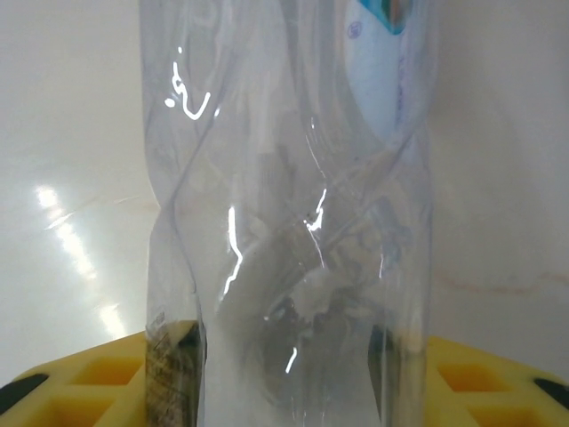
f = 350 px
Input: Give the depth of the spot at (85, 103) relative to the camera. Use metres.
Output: roughly 0.116 metres
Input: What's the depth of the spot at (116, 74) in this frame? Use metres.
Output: roughly 0.115 metres
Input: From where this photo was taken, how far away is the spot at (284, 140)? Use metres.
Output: roughly 0.114 metres
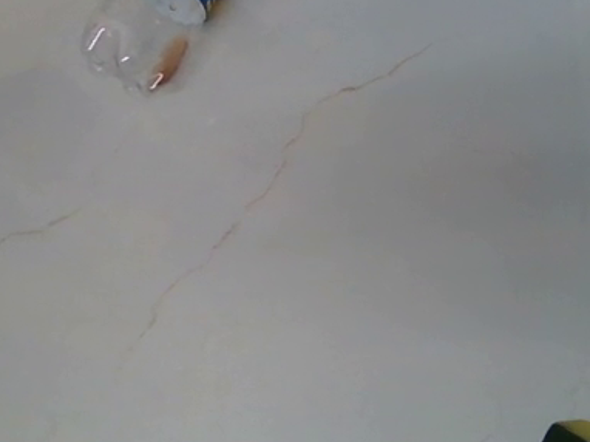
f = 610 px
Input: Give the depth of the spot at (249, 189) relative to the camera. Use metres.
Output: roughly 0.327 metres
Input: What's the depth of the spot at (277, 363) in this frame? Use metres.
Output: roughly 0.279 metres
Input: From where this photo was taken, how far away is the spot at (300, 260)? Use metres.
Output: roughly 0.296 metres
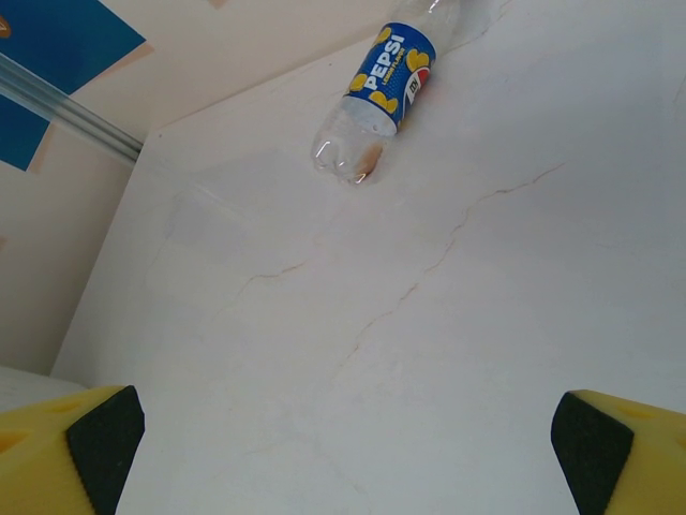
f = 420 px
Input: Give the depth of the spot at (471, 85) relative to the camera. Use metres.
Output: roughly 0.365 metres
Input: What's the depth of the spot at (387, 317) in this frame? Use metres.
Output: roughly 0.325 metres
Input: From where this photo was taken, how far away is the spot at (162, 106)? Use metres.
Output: roughly 0.686 metres
